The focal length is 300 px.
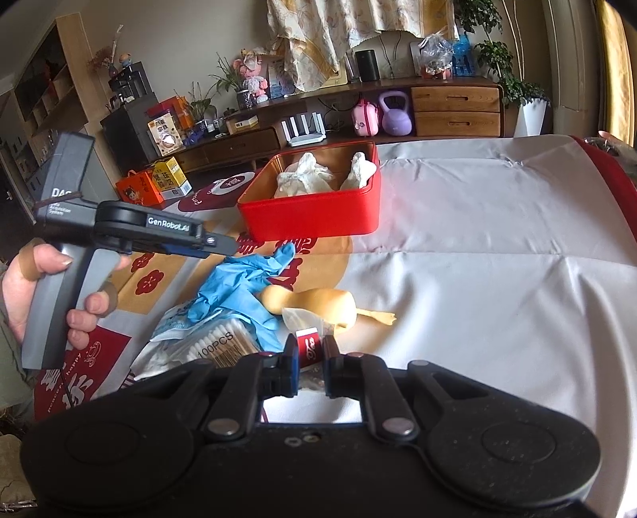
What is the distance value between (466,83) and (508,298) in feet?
4.96

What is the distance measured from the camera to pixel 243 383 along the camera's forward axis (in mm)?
76

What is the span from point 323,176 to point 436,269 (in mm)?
241

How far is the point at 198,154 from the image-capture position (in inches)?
75.63

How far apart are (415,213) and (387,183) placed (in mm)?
101

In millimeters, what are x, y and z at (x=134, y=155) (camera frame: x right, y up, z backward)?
(-1497, 974, -2031)

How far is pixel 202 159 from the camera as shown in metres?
1.95

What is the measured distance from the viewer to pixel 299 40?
4.478 ft

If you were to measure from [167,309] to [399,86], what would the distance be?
155.4cm

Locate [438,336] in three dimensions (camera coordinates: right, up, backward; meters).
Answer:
(0.105, -0.054, -0.229)

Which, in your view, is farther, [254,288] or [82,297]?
[254,288]

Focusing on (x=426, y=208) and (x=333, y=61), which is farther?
(x=333, y=61)

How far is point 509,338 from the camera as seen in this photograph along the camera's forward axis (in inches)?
8.10

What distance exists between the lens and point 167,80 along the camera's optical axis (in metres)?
1.84

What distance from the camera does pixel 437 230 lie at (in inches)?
13.12

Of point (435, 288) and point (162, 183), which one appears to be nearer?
point (435, 288)

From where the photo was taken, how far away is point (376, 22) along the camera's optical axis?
1.18 m

